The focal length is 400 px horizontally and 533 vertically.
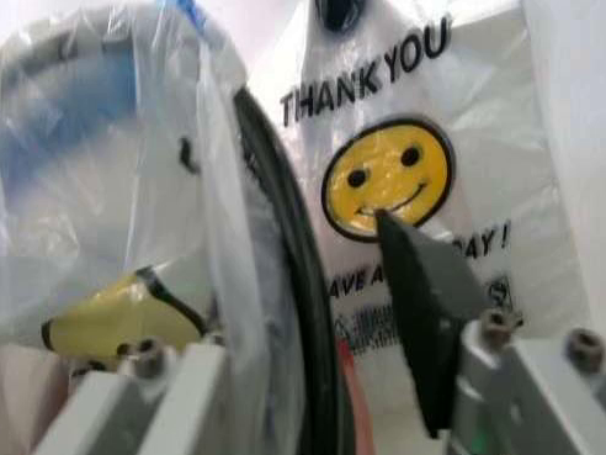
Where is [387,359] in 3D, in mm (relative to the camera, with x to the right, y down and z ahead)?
(89, 105, 424)

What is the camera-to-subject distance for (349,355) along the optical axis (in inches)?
17.00

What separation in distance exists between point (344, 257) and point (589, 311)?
231 mm

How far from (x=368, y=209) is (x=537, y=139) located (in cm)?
15.8

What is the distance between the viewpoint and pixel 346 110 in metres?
0.411

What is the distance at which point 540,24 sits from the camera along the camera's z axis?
0.365 metres

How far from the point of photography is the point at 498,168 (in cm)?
37.4

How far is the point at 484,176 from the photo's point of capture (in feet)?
1.235

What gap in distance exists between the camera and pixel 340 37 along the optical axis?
40.8 cm

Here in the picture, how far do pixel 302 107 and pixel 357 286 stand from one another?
0.149 meters

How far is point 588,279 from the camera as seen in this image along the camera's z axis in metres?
0.376

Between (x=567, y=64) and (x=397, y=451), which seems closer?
(x=567, y=64)

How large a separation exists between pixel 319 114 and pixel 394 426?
267 millimetres

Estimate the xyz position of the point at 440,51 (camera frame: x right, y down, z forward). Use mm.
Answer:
(125, -120, 370)

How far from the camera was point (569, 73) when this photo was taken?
363mm

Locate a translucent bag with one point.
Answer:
(60, 213)
